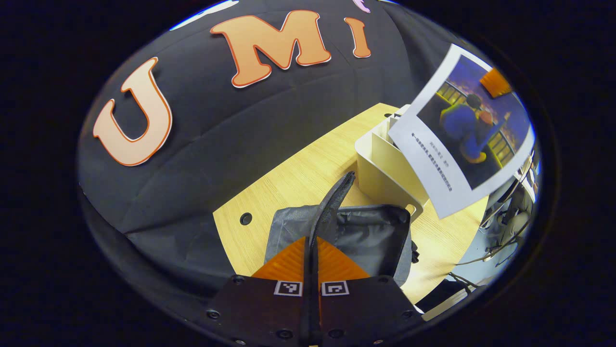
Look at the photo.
What depth would a depth sensor at the camera report for the spot at pixel (297, 84) (cm)? Tell me briefly.
=> It's roughly 42.1 cm from the lens.
Work out how far the grey schoolbag seen at (365, 231) is from the camera's viewpoint. Measure in cm. Tell me briefly.
=> Its depth is about 33.7 cm.
What's the camera's distance to the spot at pixel (215, 168) (cm)? Tell me briefly.
=> Roughly 44.0 cm.
Is the wooden table seen at (298, 178) less than 40 cm out from the lens?
=> Nope.
Depth of the spot at pixel (230, 184) from the viewer (cm)? Tell me briefly.
=> Looks like 53.2 cm.
At what distance from the camera does the spot at pixel (202, 213) appear (cm)? Tell me briefly.
=> The camera is 51.2 cm from the spot at pixel (202, 213).
Checking: how far is the spot at pixel (215, 109) from my camera right now (cm)? Tell me briefly.
=> 31.6 cm from the camera.
